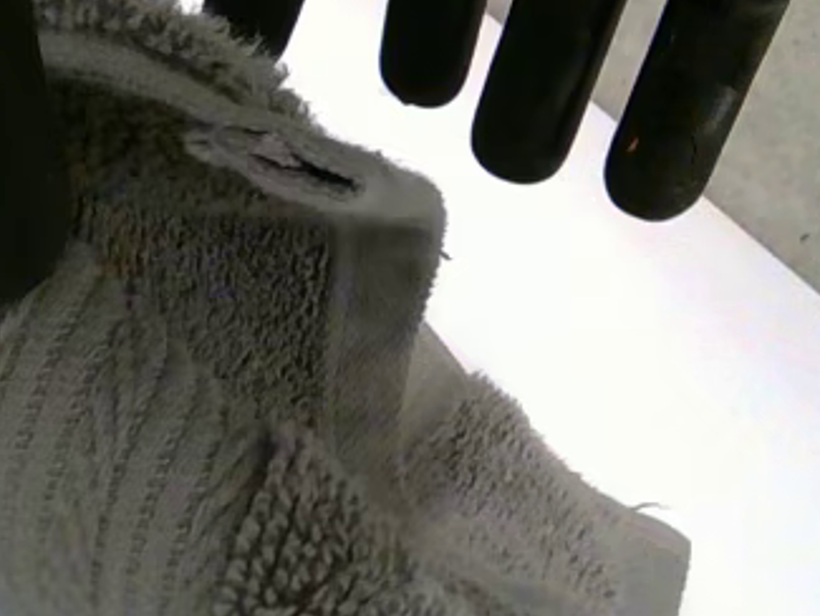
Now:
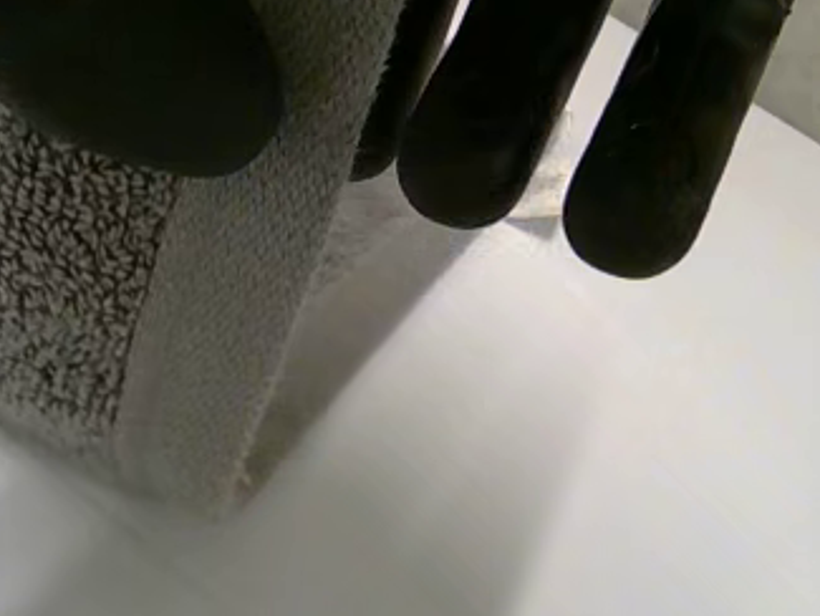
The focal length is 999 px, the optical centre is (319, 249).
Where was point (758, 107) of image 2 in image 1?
[800, 278]
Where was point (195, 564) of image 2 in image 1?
out of view
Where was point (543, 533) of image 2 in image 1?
out of view
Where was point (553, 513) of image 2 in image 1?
out of view
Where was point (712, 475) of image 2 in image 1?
out of view
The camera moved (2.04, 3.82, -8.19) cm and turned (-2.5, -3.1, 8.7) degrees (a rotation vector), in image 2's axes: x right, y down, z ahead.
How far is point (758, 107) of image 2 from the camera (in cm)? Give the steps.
In image 1: (800, 278)
Lens distortion: small
Without the rotation = (800, 278) rotated by (2.5, 3.1, -8.7) degrees = (864, 155)
Disparity in x = 864 − 758 = 106 px
Pixels from centre = 864 − 319 = 545 px
Depth = (focal length × move right − pixels from centre × move ahead) ÷ disparity = (999 × 2.04 − 545 × (-8.19)) ÷ 106 = (2037.96 − (-4463.55)) ÷ 106 = 6501.51 ÷ 106 = 61.3 cm
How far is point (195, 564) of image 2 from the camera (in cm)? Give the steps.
In image 1: out of view, so can't triangulate
Depth by eye ≈ 18.1 cm
